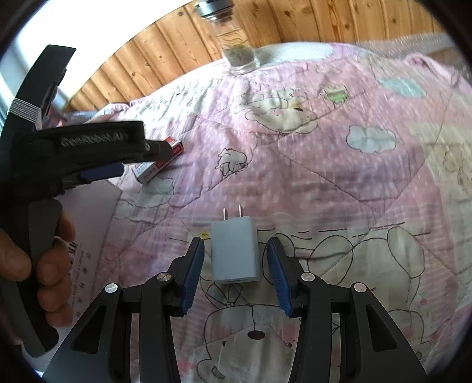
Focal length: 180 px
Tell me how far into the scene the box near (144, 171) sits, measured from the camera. ~7.9 in
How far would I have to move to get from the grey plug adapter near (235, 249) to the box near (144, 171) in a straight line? ~6.1 in
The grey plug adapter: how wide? ~1.2 in
